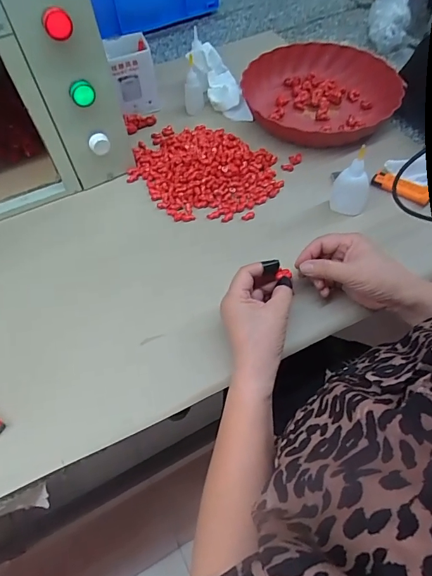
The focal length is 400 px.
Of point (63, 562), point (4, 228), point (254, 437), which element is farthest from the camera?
point (63, 562)

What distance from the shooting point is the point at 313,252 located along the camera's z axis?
45.1 centimetres

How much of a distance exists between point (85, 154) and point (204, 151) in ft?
0.550

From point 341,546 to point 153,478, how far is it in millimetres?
946

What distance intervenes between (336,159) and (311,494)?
19.65 inches

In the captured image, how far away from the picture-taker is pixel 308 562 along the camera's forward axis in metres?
0.171

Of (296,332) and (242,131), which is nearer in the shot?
(296,332)

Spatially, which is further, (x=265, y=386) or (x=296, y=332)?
(x=296, y=332)

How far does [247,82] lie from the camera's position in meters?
0.668

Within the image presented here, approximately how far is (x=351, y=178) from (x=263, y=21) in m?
0.554

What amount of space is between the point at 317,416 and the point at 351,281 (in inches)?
6.72

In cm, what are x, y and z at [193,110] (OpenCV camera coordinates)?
(-3.7, -29.4, 67.0)

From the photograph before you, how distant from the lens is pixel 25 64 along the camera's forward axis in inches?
17.80

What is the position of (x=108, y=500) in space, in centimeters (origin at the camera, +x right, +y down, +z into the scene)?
(-27.1, 53.4, 101.4)

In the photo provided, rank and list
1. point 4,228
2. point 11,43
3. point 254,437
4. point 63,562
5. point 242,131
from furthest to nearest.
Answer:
point 63,562 > point 242,131 > point 4,228 > point 11,43 > point 254,437

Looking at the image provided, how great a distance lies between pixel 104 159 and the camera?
574 mm

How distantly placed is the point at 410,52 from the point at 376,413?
822mm

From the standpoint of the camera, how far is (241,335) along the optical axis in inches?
15.66

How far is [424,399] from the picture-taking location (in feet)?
0.647

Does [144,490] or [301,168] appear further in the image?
[144,490]

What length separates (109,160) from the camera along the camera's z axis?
1.902 feet

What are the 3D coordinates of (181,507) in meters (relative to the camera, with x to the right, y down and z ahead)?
(-0.087, 0.552, 1.019)

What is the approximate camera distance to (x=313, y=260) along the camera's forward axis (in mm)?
447
